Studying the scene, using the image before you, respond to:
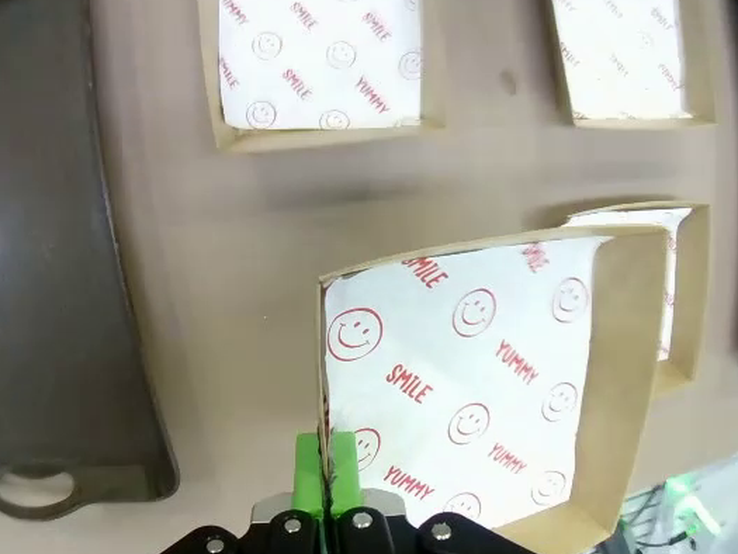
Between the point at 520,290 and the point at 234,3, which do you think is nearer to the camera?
the point at 520,290

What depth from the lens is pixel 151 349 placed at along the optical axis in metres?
0.321

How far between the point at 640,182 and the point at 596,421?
0.224 m

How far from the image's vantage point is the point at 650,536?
0.590 m

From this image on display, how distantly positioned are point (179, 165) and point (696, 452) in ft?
1.699

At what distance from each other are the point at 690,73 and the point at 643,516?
58.6 cm

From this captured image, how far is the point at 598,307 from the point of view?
0.597 ft

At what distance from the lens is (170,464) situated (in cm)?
32.4

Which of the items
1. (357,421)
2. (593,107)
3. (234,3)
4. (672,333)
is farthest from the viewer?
(672,333)

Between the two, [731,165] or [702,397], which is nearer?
[731,165]

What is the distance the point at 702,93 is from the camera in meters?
0.316

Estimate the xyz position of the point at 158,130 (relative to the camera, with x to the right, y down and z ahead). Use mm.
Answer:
(-129, -93, 290)

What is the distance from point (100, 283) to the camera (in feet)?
0.989

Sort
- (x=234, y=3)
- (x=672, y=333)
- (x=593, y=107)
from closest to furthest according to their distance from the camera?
(x=234, y=3) → (x=593, y=107) → (x=672, y=333)

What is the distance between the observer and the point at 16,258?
0.947 feet

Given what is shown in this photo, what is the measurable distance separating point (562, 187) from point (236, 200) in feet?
0.713

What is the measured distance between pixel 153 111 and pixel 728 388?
1.762 ft

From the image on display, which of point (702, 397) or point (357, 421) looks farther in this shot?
point (702, 397)

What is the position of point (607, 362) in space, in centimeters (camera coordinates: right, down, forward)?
(9.5, 3.2, 18.5)

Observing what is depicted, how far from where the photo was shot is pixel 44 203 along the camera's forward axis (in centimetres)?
28.4

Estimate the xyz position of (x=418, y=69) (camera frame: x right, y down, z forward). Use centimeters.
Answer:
(3.1, -12.8, 29.6)

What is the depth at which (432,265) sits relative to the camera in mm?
151

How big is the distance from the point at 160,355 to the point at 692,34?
0.461m
